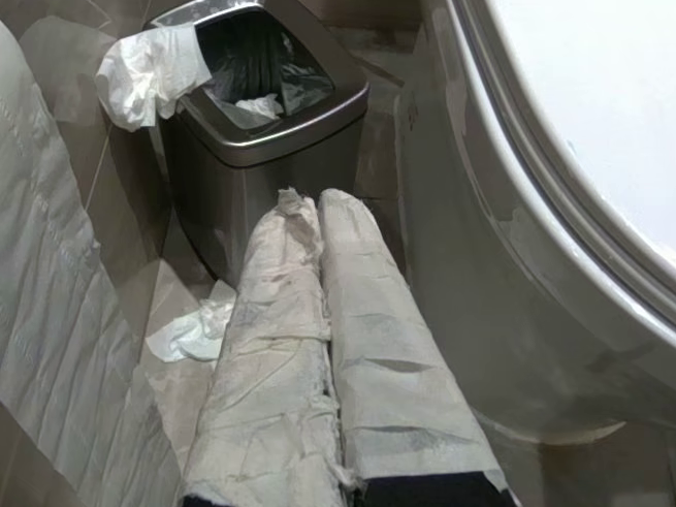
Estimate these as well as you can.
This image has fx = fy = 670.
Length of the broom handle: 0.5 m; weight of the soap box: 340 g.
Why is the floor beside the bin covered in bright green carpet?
It isn't; the floor is brownish tile.
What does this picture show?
A gripper with two long fingers wrapped in whitish material points at a dark bin with crumpled white paper in and around it, beside a glossy rounded fixture with a white top.
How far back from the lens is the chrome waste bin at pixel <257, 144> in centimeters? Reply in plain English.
Around 61 cm.
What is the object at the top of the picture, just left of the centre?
It is a trash bin with a shiny rim and an open top.
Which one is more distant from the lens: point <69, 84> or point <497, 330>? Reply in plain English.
Point <497, 330> is the farther one.
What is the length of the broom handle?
The broom handle is 0.5 m long.
